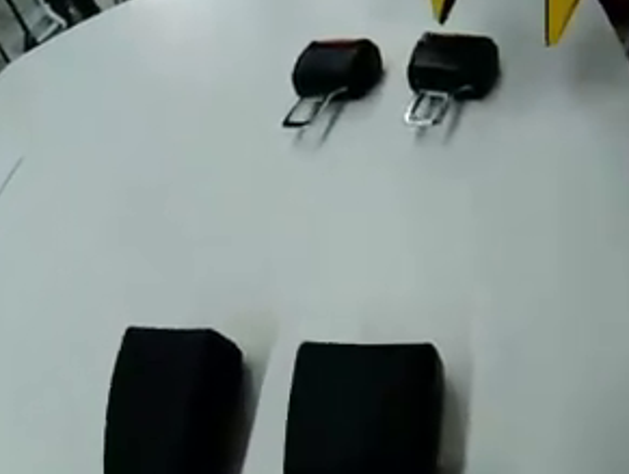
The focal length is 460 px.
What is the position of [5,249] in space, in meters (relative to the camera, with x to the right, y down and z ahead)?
(-0.252, 0.004, 0.309)

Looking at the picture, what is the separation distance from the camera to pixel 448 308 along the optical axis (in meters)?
0.171

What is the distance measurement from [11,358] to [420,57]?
12.15 inches

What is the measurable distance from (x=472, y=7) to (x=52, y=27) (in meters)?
2.619

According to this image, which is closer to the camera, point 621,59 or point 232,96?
point 621,59

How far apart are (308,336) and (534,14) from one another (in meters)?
0.288

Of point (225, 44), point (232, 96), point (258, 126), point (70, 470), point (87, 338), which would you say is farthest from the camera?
point (225, 44)

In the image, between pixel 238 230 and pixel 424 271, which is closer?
pixel 424 271

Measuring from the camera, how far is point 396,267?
0.190 m

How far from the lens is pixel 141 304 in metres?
0.223

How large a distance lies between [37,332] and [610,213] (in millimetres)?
315

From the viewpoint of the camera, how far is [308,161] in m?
0.247

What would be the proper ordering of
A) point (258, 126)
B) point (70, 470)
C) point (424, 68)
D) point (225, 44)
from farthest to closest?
point (225, 44) → point (258, 126) → point (424, 68) → point (70, 470)

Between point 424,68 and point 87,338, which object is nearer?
point 87,338

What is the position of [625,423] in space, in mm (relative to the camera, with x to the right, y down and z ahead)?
(106, 63, 121)

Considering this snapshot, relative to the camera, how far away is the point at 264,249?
0.713 feet

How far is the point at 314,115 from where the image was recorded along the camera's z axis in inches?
10.51

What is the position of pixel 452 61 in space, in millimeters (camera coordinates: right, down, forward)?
(76, -103, 242)

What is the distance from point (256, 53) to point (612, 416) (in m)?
0.346

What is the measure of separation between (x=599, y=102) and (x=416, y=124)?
0.108 m

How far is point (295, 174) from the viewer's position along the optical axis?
0.243 meters

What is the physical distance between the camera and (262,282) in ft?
0.676

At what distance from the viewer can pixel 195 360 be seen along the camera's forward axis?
0.158 meters
